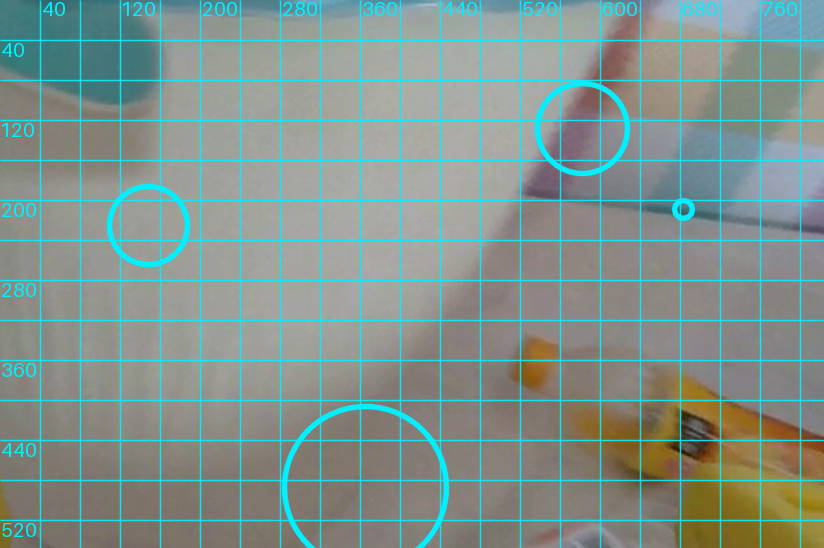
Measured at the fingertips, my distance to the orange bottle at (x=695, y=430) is 36.5 cm.
